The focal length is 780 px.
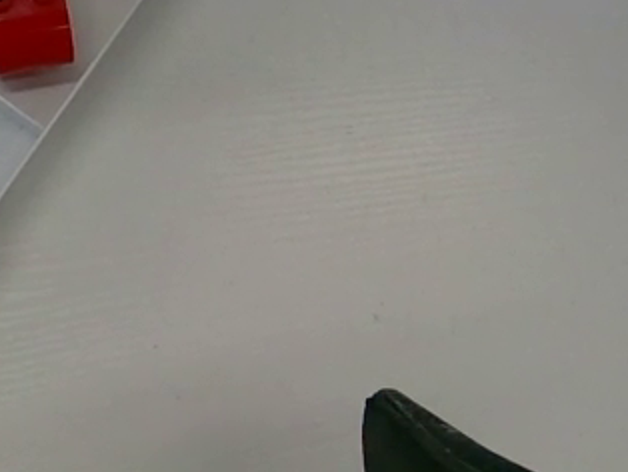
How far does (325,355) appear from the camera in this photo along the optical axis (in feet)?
1.209

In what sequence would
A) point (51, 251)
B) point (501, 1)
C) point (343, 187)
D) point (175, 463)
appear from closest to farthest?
point (51, 251) < point (175, 463) < point (343, 187) < point (501, 1)

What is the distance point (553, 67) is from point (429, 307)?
12.9cm

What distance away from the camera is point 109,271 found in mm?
333

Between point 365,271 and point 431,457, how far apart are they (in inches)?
10.47

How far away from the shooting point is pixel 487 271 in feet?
1.300

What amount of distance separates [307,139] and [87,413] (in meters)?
0.157

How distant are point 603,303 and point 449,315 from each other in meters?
0.086

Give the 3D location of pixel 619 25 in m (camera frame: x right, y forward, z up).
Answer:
(0.145, 0.417, 0.101)

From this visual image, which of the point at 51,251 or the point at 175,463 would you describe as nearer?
the point at 51,251

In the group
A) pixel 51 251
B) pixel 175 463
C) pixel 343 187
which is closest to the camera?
pixel 51 251

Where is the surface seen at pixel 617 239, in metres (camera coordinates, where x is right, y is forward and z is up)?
(0.149, 0.421, -0.003)

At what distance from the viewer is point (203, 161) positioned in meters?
0.346

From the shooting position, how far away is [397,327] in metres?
0.381

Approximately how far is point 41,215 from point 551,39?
254mm

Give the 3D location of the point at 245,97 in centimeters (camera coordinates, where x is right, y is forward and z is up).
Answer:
(-3.1, 35.2, 6.1)

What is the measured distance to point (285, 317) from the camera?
361mm

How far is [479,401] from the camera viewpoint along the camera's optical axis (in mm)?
397

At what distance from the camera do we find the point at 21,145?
31.4cm

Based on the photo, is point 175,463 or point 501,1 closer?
point 175,463

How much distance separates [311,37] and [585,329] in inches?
7.90

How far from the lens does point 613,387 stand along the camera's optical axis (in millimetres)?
424

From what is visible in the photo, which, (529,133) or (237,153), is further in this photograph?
(529,133)
